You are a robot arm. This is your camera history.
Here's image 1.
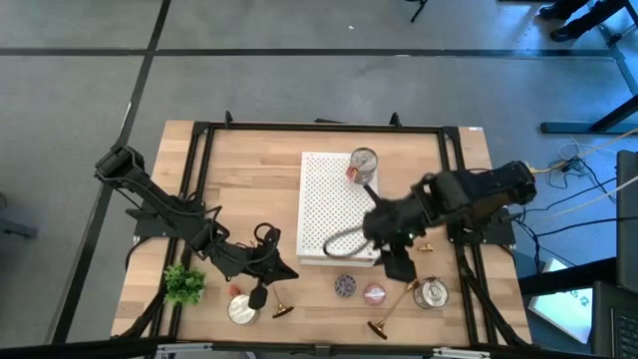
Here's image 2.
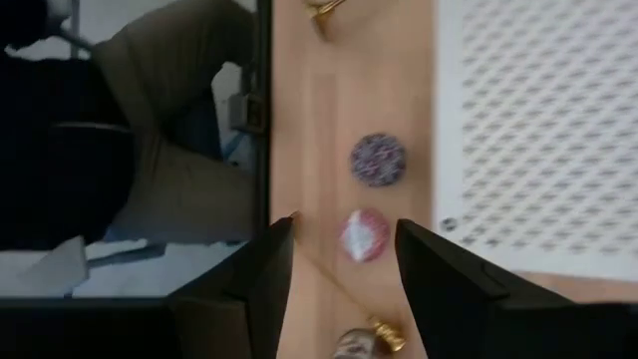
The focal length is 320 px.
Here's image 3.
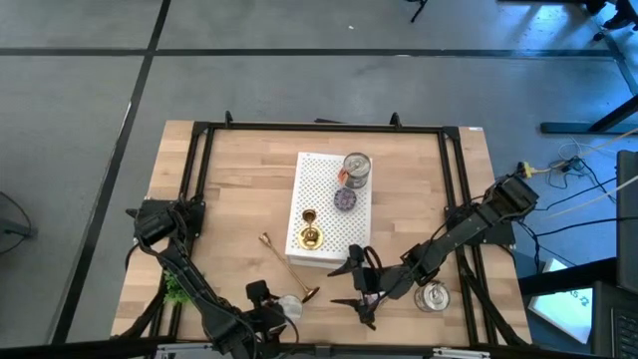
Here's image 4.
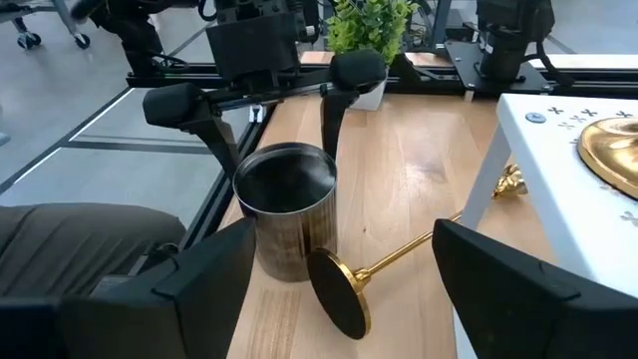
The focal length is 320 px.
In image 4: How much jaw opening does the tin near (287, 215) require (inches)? 2.5
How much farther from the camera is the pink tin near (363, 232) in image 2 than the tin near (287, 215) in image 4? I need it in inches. 6.1
